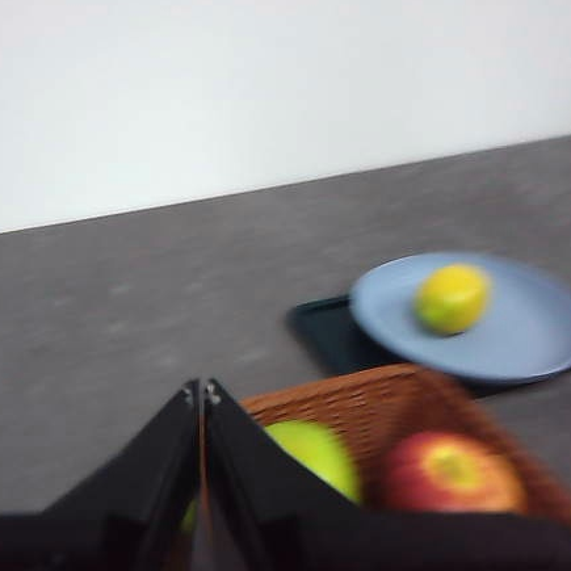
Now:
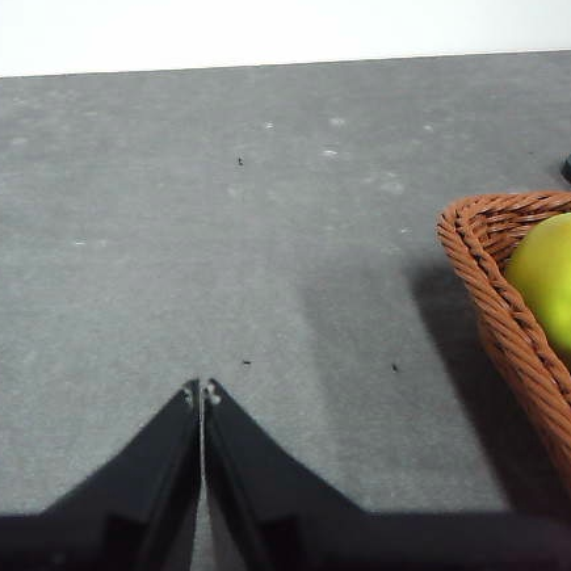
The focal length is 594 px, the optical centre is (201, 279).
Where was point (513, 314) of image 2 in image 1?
hidden
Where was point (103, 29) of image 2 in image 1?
out of view
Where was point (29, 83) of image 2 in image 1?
out of view
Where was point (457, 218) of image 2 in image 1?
hidden
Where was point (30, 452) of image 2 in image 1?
out of view
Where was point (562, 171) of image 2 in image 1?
[289, 323]
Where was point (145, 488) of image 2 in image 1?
on the gripper
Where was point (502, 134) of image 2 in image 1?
[247, 289]
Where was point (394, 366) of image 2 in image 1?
hidden
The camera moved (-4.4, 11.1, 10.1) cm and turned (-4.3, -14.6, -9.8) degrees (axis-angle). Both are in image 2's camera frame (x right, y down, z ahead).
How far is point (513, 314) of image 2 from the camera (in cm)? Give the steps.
Same point in image 1: hidden, so can't triangulate
Estimated depth ~ 22.5 cm
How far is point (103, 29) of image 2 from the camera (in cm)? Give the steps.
Same point in image 1: out of view, so can't triangulate
Estimated depth ~ 70.6 cm
